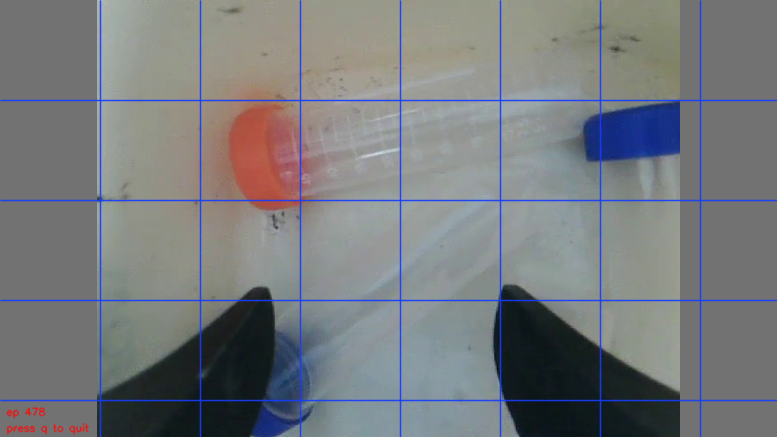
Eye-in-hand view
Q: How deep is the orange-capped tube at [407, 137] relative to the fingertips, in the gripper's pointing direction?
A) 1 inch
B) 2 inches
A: B)
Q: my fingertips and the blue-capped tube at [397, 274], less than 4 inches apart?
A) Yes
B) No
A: A)
